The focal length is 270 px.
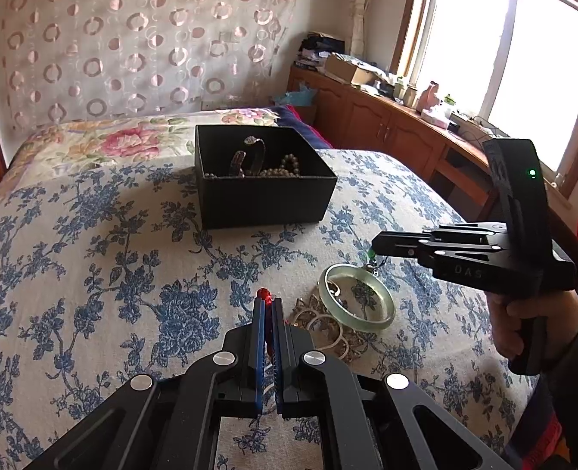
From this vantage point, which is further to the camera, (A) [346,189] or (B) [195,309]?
(A) [346,189]

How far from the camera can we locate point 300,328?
96 millimetres

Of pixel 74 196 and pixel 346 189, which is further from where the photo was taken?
pixel 346 189

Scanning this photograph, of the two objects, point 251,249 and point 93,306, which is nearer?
point 93,306

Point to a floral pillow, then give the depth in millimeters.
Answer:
(117, 141), 898 millimeters

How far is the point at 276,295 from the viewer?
0.666ft

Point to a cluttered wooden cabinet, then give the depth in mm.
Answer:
(385, 118), 1388 mm

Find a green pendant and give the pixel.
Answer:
(371, 254)

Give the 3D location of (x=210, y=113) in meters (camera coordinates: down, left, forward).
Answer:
(-0.634, 0.393, 1.225)

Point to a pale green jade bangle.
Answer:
[359,302]

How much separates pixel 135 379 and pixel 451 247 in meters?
0.20

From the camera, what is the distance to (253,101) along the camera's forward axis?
2004 mm

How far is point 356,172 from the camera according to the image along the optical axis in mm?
394

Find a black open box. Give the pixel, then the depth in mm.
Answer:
[263,201], 236 mm

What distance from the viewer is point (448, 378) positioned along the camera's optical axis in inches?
6.77

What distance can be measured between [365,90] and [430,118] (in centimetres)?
49.8

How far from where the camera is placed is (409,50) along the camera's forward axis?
148.6 centimetres

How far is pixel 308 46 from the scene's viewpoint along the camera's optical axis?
70.91 inches

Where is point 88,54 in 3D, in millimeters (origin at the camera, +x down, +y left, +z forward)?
(-1246, 1319, 1079)

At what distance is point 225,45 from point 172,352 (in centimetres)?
211.0

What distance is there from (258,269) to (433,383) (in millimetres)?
179

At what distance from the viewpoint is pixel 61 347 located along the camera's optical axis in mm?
121
